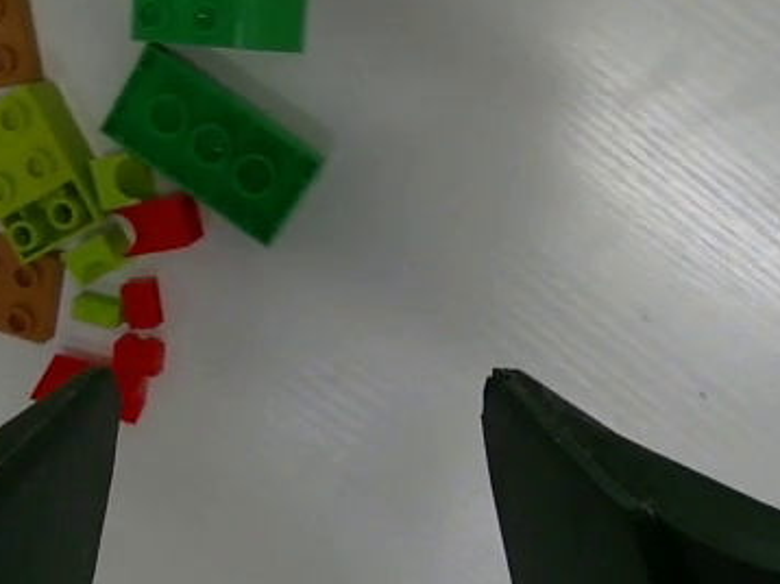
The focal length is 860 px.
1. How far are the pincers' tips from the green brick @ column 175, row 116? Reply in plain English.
13.6 centimetres away.
